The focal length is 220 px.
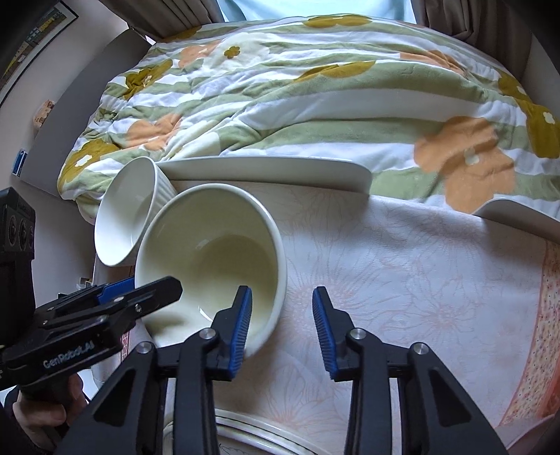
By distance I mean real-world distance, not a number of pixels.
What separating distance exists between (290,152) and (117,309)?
1.296 feet

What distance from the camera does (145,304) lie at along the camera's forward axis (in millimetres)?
111

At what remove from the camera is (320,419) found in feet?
0.410

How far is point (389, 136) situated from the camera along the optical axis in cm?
35.5

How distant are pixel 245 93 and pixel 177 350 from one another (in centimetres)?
62.3

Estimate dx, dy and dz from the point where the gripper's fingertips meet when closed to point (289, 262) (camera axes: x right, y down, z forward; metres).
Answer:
(0.006, -0.019, 0.034)

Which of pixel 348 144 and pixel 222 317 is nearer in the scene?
pixel 222 317

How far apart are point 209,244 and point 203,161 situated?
2.92 inches

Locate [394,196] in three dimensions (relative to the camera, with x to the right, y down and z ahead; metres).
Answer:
(0.194, -0.072, 0.327)

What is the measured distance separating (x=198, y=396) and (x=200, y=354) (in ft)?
0.063

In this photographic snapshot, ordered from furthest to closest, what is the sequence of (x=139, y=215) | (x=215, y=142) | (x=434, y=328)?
1. (x=215, y=142)
2. (x=139, y=215)
3. (x=434, y=328)

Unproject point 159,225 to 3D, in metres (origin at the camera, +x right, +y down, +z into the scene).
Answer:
(-0.088, -0.010, 0.138)

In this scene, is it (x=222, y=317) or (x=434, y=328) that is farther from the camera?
(x=434, y=328)

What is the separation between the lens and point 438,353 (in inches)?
4.47

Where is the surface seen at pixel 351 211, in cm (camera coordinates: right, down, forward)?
(5.3, -2.1, 15.5)

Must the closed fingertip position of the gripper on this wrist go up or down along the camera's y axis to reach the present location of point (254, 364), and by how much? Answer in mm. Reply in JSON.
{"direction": "down", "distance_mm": 65}

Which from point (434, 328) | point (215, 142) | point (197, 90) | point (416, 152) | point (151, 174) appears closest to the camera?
point (434, 328)

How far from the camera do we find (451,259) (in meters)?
0.127

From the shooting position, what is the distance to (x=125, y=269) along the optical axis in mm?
217

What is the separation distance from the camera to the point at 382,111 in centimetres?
34.9

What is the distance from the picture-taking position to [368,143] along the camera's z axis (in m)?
0.363

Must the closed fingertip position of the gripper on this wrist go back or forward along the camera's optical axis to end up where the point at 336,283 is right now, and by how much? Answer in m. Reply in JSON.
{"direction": "forward", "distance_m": 0.021}

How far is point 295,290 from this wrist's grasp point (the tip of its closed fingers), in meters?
0.030

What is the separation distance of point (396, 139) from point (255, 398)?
465 mm

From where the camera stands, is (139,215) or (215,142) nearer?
(139,215)

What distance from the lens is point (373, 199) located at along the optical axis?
15.0 cm

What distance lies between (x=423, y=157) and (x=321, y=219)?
327 millimetres
